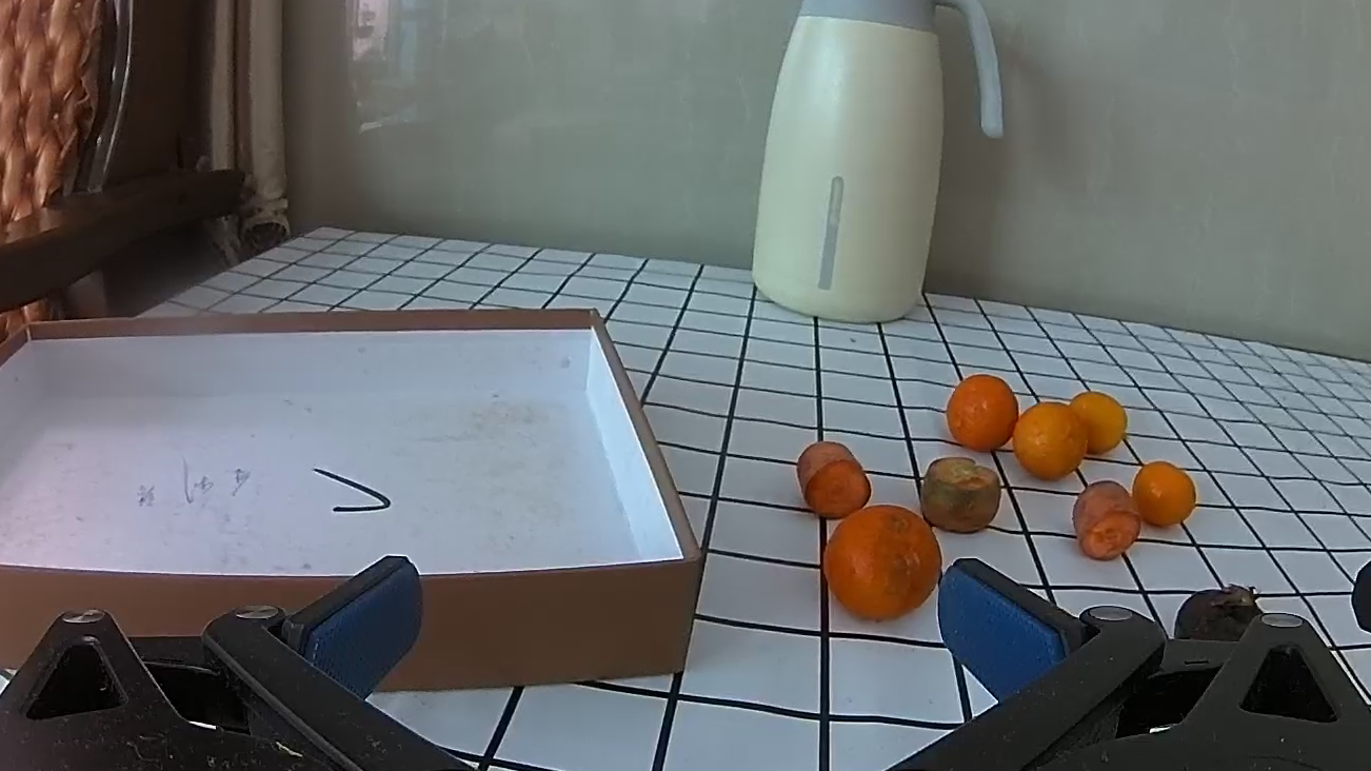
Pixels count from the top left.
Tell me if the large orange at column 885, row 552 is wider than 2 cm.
yes

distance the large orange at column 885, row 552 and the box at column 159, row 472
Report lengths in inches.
12.3 in

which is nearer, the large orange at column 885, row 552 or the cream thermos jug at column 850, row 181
the large orange

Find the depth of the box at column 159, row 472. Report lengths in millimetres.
302 mm

